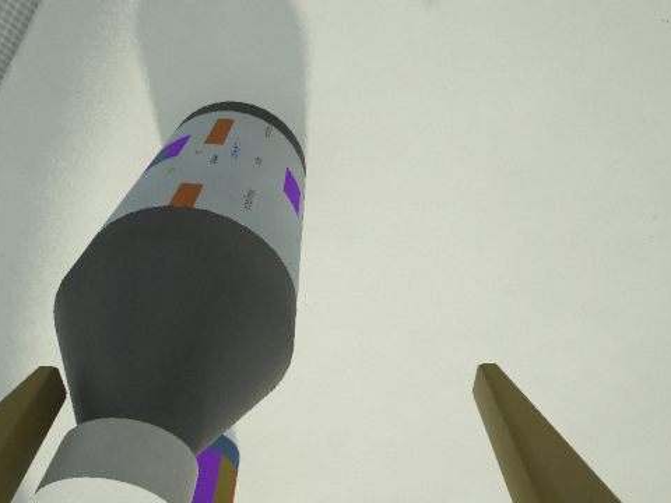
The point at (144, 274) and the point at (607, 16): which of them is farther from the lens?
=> the point at (607, 16)
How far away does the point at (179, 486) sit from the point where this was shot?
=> 3.8 inches
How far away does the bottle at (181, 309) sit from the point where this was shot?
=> 4.5 inches
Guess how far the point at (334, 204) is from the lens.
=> 9.9 inches
